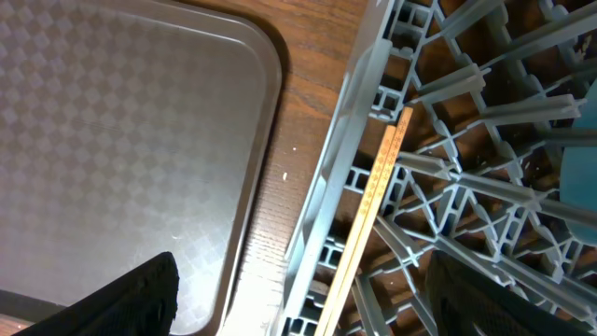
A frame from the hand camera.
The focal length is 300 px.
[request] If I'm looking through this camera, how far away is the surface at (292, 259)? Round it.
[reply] ~21cm
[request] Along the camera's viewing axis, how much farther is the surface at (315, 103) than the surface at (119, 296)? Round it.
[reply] ~19cm
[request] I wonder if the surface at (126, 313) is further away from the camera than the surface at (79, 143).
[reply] No
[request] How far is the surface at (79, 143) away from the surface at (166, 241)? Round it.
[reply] ~12cm
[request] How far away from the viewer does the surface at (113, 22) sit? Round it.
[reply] ~26cm
